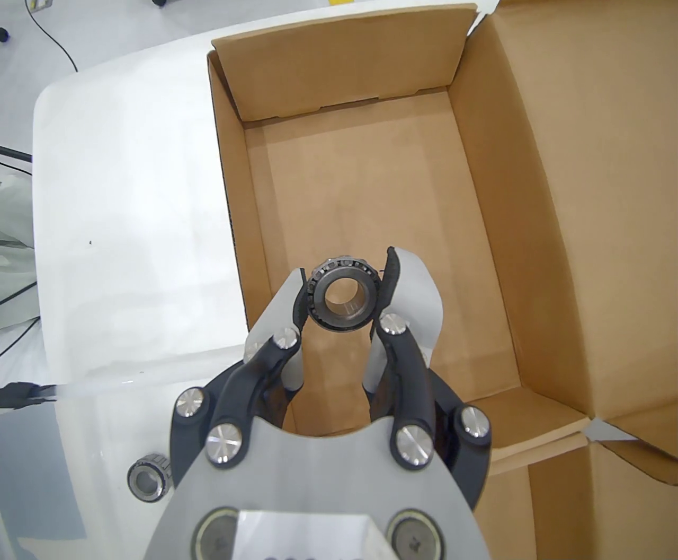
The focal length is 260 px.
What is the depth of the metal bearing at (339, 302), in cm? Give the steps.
Real size ≈ 3.7 cm
Endpoints: (334, 331), (349, 256)
Size in pixels = √((349 − 334)² + (331 − 256)²) = 76 px
Distance from the camera = focal length × real size ÷ size in pixels = 260 × 3.7 ÷ 76 = 12.7 cm
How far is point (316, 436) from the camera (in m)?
0.209
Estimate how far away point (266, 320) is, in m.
0.096
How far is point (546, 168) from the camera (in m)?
0.160
